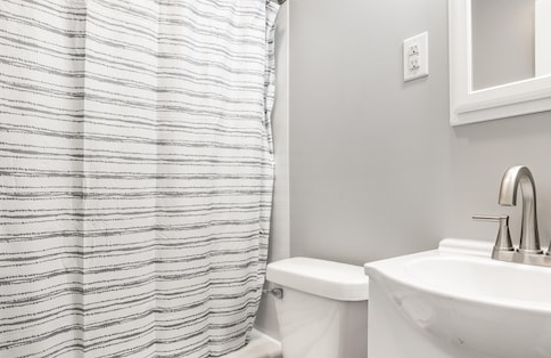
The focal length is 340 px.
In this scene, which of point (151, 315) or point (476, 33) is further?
point (151, 315)

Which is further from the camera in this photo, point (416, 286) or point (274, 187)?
point (274, 187)

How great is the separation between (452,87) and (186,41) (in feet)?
2.89

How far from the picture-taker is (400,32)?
1.05m

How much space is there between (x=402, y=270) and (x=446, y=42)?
660 millimetres

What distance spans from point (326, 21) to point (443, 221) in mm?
848

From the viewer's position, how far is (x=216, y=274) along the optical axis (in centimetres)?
131

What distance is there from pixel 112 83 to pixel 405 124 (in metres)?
0.90

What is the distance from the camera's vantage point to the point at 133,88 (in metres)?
1.15

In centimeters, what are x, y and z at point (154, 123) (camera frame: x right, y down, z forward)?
(-39, -18, 118)

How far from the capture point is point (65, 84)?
3.45 ft

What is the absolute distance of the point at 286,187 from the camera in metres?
1.45

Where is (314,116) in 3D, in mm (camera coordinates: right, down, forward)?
(155, -237, 1338)

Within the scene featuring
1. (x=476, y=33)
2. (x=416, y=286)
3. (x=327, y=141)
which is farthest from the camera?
(x=327, y=141)

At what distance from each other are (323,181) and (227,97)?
49cm

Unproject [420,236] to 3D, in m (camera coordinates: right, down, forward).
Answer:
(0.43, 0.17, 0.96)

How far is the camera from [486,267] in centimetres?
71

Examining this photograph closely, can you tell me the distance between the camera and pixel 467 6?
88 cm

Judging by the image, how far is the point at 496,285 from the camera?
0.70 metres

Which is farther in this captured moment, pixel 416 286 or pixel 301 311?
pixel 301 311

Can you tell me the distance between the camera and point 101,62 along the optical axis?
1.09 metres

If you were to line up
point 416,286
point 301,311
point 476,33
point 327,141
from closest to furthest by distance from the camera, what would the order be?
1. point 416,286
2. point 476,33
3. point 301,311
4. point 327,141

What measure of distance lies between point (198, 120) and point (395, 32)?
0.72 meters
